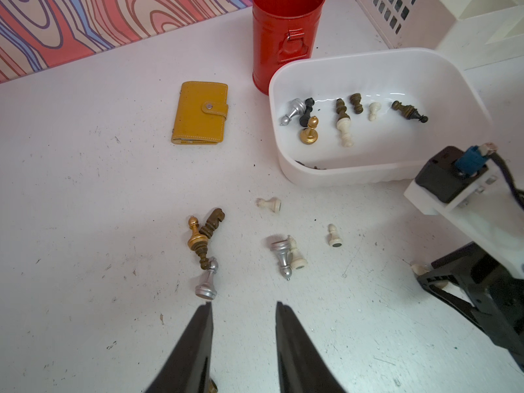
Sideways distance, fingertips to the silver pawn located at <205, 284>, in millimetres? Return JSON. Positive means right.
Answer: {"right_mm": -40}
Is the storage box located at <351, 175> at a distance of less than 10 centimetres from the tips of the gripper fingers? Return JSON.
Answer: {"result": false}
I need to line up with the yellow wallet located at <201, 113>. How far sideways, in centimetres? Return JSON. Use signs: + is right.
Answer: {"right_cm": -6.1}
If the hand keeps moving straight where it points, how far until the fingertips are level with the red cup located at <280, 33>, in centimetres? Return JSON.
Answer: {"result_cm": 26.9}
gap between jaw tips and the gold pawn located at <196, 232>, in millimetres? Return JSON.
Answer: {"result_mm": 190}
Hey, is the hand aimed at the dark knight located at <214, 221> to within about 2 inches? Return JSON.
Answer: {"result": false}
